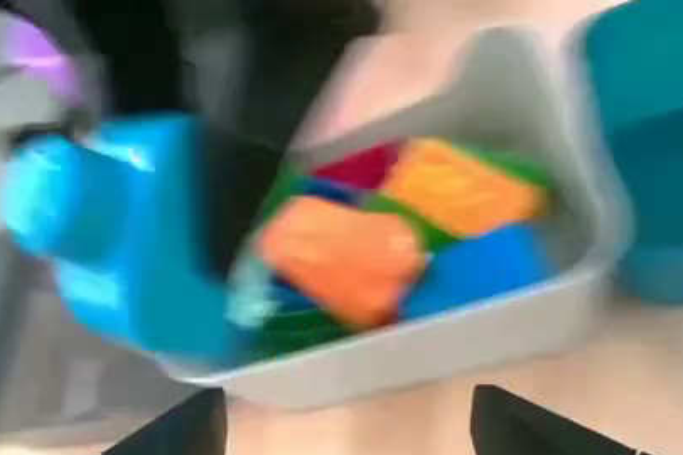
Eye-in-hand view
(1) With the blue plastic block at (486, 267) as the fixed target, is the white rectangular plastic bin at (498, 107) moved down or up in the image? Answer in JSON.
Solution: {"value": "down"}
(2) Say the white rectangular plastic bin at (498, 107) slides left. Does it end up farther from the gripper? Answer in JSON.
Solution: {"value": false}
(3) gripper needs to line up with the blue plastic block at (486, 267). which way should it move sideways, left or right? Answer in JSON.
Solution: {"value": "right"}
